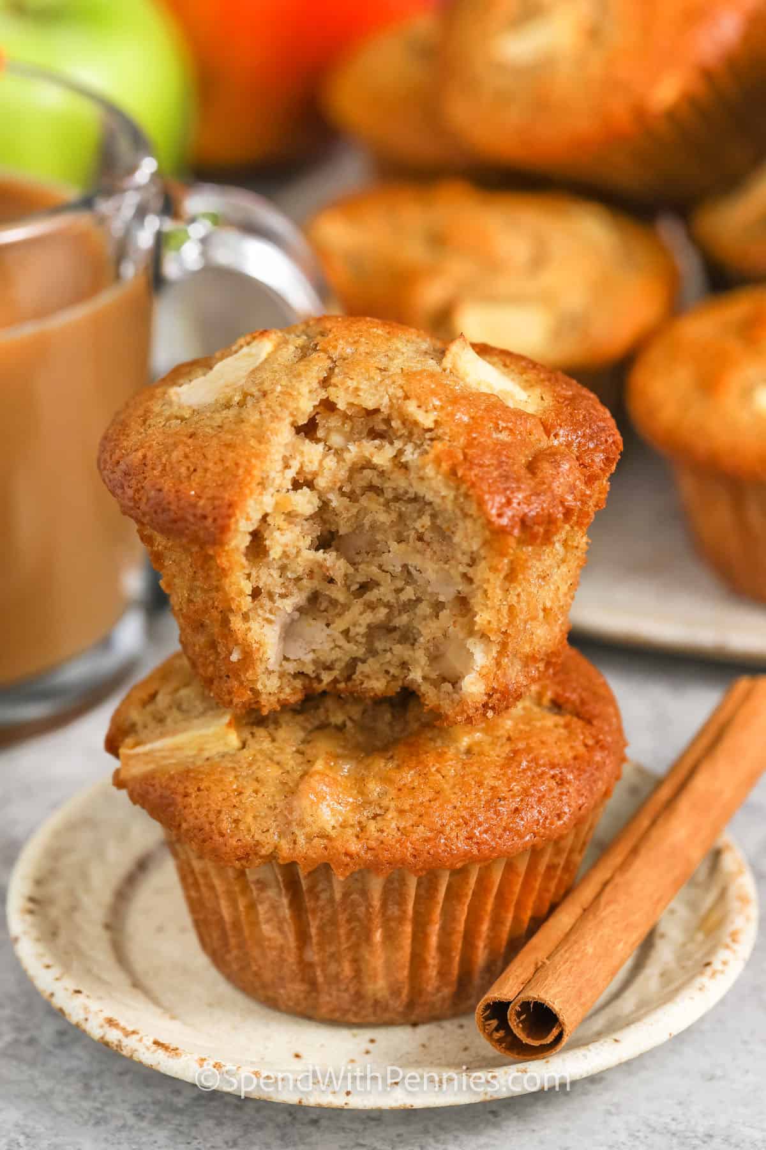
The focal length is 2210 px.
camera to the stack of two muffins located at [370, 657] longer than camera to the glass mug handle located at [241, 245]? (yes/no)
No
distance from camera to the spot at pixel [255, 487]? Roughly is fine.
11 in
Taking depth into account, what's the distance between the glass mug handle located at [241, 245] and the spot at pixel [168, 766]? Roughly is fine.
6 in
